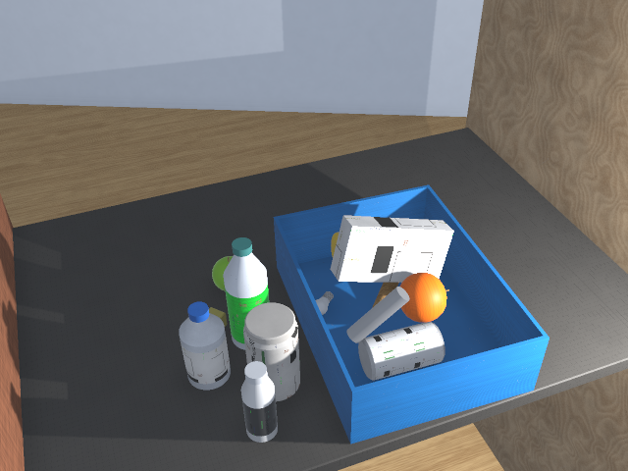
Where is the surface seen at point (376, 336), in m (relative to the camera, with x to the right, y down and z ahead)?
(0.097, 0.156, 1.052)

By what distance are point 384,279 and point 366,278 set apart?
3.2 cm

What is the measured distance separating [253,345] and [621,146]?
0.729 m

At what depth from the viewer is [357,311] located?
1.178 m

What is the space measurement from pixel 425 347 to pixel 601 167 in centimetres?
50.6

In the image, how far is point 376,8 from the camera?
3128 mm

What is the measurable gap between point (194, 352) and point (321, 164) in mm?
662

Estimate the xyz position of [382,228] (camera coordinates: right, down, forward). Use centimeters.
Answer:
(10.5, -1.1, 104.5)

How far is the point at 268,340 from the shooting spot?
0.946 m

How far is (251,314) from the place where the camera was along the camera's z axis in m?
0.982

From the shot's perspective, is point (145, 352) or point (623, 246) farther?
point (623, 246)

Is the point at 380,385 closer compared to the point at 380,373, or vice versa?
the point at 380,385

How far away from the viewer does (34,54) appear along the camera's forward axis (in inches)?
135.01

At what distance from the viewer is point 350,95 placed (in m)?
3.422

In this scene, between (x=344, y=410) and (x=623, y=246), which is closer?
(x=344, y=410)

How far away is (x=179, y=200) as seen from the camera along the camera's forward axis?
4.729 feet

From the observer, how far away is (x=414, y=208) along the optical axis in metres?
1.282

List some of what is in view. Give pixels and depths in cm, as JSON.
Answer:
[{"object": "can", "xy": [401, 350], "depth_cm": 103.1}, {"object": "hammer", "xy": [379, 311], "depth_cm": 101.4}]
